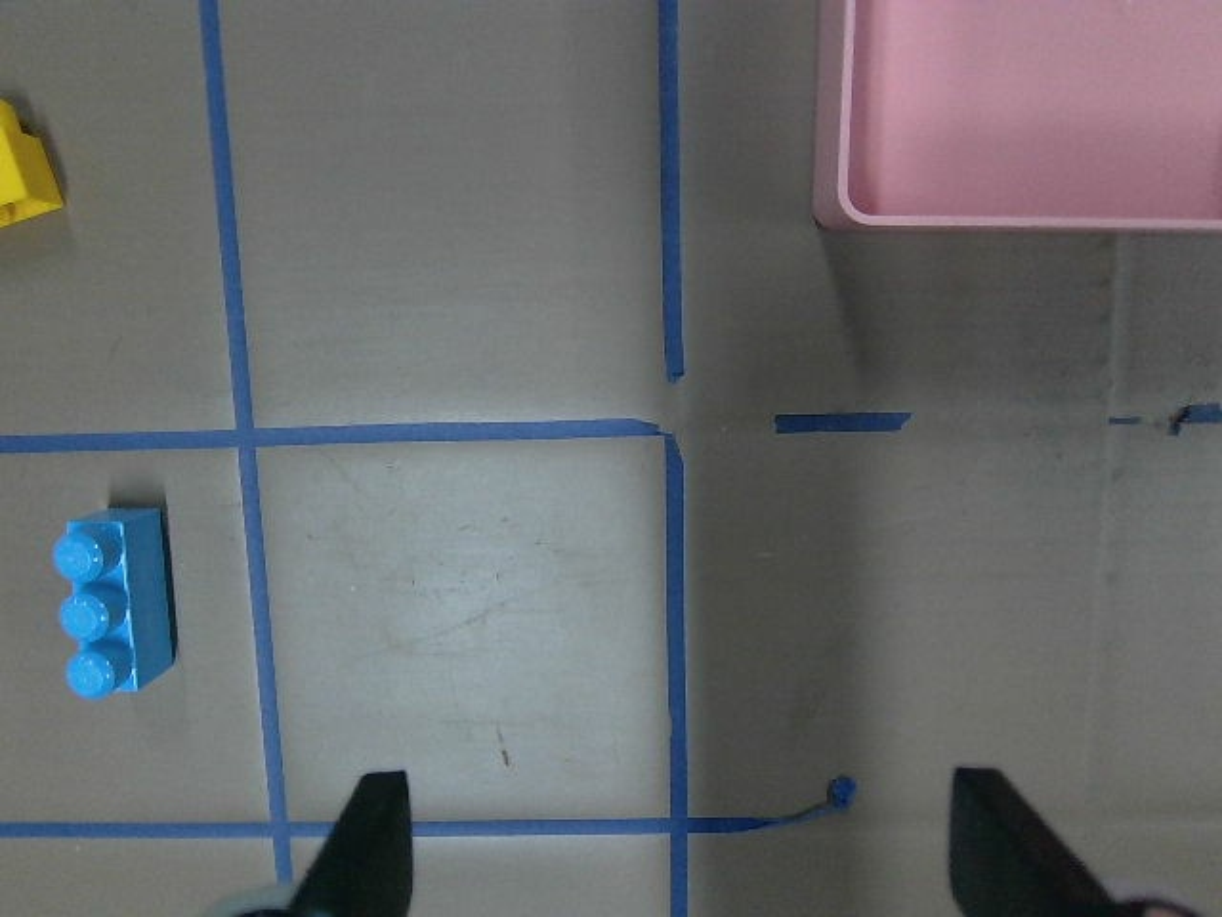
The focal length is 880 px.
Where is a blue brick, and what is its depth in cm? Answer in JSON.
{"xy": [117, 608], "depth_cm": 47.8}
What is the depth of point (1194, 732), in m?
0.512
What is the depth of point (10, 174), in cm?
45.2
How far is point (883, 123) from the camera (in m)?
0.464
